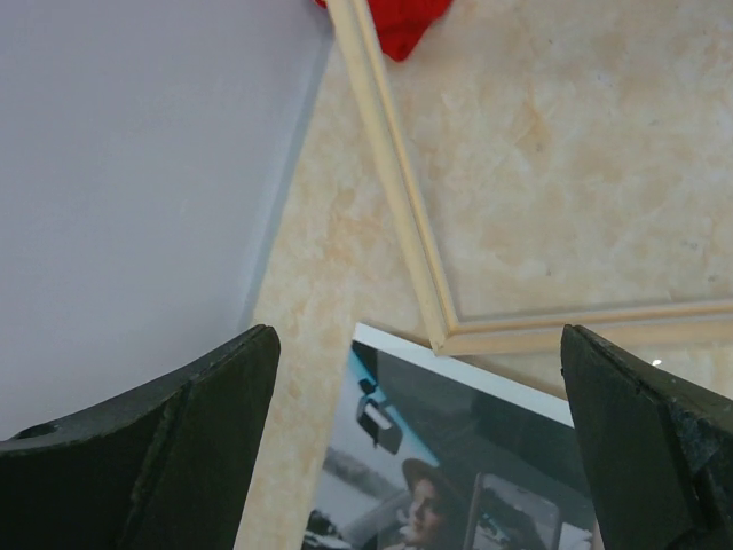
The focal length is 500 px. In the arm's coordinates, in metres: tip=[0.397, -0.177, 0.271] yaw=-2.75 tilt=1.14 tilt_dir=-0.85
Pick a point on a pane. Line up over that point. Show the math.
Pane: pixel (651, 138)
Spot straight below the gripper: (618, 348)
Offset right in the picture ≈ 0.032 m
Offset up in the picture ≈ 0.147 m
Picture right, in the arm's axes = (cos(yaw), sin(yaw)) = (cos(-2.75), sin(-2.75)) = (-0.924, -0.382)
Picture up, in the arm's axes = (-sin(yaw), cos(yaw)) = (0.382, -0.924)
Move = offset right × picture right + offset up × picture up = 0.032 × (-0.924, -0.382) + 0.147 × (0.382, -0.924) = (0.027, -0.148) m
Target = tip + move = (0.397, -0.177) + (0.027, -0.148) = (0.424, -0.325) m
Distance to move = √(0.027² + (-0.148)²) = 0.150 m
Lined up already (within 0.02 m)? 0.150 ≥ 0.02, so no
